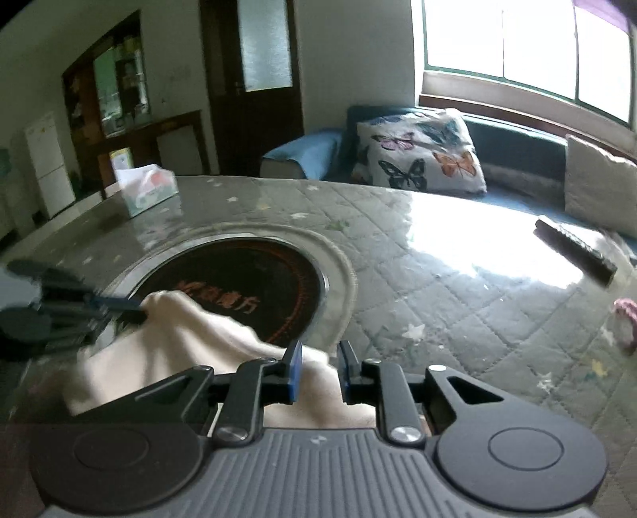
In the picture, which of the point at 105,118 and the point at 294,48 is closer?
the point at 294,48

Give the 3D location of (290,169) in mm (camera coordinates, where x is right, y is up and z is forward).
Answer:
(-126, 477, 1273)

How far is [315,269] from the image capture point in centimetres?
33.2

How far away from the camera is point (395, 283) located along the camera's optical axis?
0.304m

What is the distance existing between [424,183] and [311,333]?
127.5 centimetres

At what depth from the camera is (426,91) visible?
6.286ft

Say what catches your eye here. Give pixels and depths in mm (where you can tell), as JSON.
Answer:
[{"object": "tissue box", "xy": [147, 191], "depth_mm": 514}, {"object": "black remote", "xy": [573, 251], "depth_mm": 330}, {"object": "garment", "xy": [180, 347], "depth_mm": 212}, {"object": "pink hair tie", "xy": [625, 318]}]

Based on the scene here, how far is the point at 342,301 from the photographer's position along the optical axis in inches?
11.31

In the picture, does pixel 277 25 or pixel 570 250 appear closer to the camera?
pixel 570 250

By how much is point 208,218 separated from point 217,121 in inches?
86.94

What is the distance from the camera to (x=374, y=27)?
4.373 ft

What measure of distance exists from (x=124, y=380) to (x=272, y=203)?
36.7 cm

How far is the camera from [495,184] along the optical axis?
4.794ft

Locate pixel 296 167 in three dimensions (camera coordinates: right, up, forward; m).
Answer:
(-0.100, 0.480, 1.259)

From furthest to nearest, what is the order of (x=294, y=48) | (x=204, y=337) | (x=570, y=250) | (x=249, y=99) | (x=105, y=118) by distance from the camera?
(x=105, y=118) → (x=249, y=99) → (x=294, y=48) → (x=570, y=250) → (x=204, y=337)

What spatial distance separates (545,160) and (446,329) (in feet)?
5.655

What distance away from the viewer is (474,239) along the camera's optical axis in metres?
0.368

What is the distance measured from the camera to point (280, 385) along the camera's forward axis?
9.7 cm
